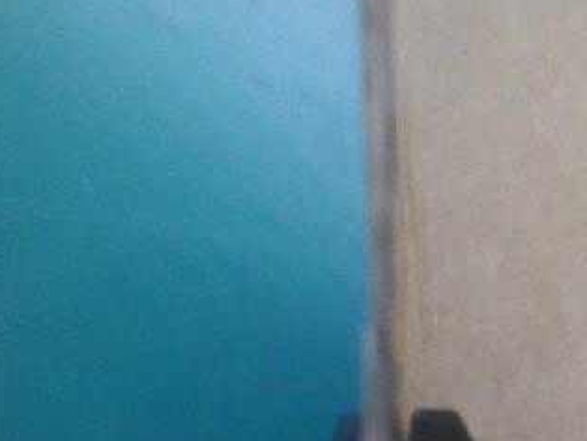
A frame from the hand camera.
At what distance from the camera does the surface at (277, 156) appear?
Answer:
27.5 cm
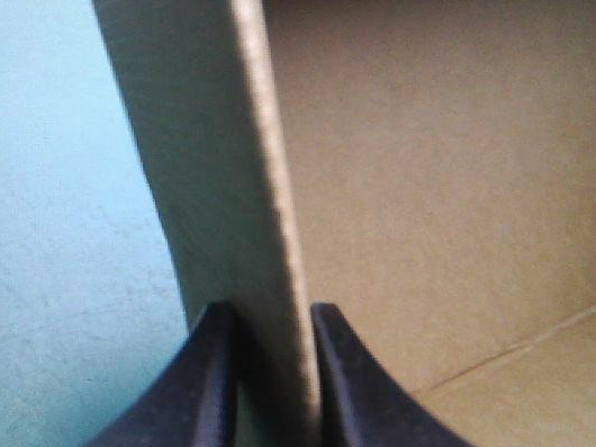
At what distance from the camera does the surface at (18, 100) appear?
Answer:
44.3 cm
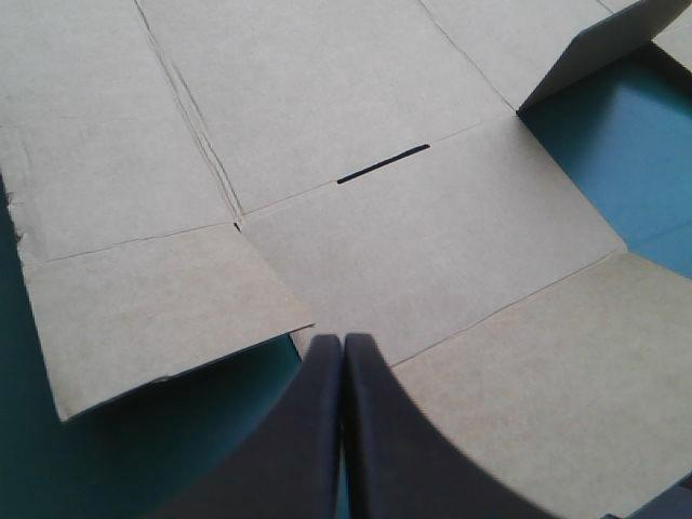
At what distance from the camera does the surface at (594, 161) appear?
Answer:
31.2 cm
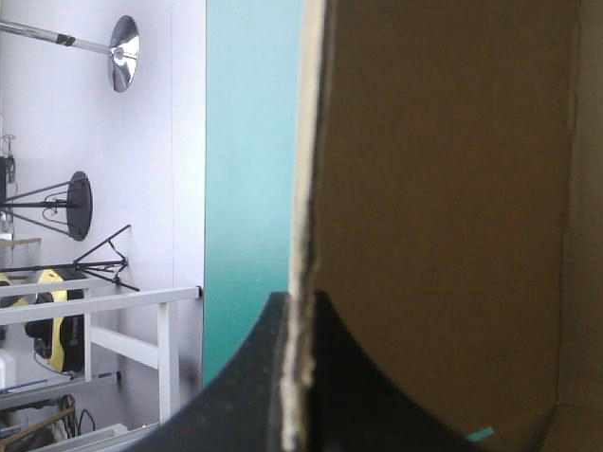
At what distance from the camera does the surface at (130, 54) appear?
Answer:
258.8 cm
